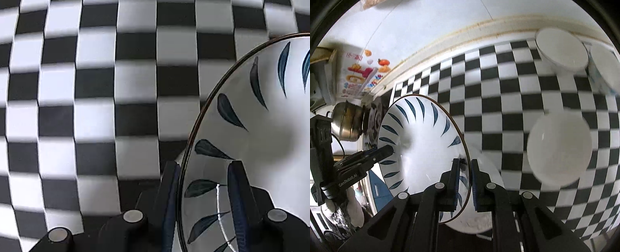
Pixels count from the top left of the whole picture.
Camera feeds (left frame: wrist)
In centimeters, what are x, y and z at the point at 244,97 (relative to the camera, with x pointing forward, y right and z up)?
(11.6, 4.4, 1.4)

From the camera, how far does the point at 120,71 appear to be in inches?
9.99

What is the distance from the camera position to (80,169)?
25.1cm

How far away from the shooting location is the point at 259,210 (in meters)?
0.074

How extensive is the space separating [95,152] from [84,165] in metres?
0.019

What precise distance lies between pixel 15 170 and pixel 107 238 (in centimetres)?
23.4

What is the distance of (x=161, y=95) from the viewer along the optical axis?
0.832ft

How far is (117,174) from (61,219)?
8.7 centimetres

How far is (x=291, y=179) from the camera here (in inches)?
5.19

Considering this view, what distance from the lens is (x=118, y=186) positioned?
9.90 inches

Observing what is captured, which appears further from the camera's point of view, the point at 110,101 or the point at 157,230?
the point at 110,101

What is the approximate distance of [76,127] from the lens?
0.827 ft

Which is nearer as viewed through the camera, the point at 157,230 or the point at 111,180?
the point at 157,230

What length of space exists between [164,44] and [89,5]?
0.336 ft

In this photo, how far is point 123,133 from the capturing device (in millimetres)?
253

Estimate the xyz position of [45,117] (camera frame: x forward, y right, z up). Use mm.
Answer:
(252, -121, 6)

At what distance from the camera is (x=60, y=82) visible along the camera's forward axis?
0.828 feet

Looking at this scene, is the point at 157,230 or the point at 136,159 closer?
the point at 157,230

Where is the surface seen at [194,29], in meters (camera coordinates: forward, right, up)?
(0.254, 0.041, 0.107)

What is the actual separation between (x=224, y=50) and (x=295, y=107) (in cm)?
14.9

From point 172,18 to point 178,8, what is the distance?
1.4 cm
